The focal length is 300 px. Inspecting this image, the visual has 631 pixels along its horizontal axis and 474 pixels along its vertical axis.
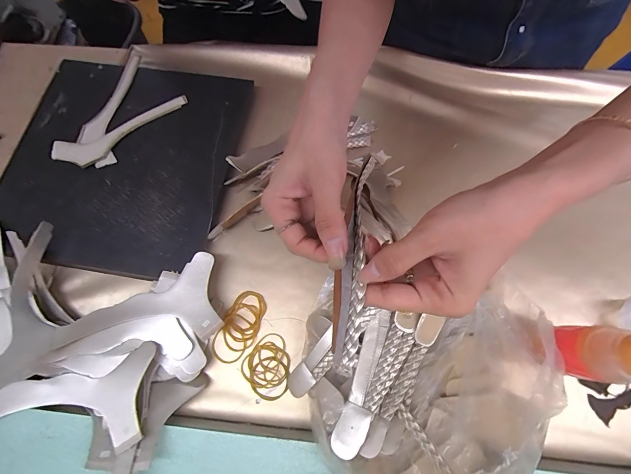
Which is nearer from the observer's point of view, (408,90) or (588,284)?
(588,284)

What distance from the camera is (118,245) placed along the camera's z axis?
0.368 m

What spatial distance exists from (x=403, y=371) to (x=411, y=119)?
1.131 ft

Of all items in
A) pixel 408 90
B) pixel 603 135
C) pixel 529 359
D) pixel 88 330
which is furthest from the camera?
pixel 408 90

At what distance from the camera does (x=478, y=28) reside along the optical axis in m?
0.386

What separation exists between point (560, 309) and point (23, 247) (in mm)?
646

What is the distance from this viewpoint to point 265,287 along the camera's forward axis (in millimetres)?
378

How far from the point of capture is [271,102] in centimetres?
46.1

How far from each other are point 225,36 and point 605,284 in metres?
0.747

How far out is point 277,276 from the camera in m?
0.381

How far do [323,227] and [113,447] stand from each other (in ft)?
0.981

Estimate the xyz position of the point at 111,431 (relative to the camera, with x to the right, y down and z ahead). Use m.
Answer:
(-0.199, 0.189, 0.296)

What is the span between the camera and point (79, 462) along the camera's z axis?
0.999 ft

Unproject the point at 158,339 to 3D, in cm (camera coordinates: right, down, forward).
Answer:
(-17.2, 11.2, 33.3)

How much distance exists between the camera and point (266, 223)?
0.393 m

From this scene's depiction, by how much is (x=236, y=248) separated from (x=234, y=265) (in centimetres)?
2.1

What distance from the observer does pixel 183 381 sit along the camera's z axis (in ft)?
1.099

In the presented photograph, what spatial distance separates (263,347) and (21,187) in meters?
0.372

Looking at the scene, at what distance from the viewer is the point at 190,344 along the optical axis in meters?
0.333

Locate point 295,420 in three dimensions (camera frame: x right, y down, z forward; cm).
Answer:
(-2.2, 20.0, 33.2)

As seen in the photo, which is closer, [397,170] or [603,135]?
[603,135]

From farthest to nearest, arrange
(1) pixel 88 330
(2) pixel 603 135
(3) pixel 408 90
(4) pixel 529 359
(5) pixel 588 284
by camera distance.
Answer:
(3) pixel 408 90, (5) pixel 588 284, (1) pixel 88 330, (4) pixel 529 359, (2) pixel 603 135
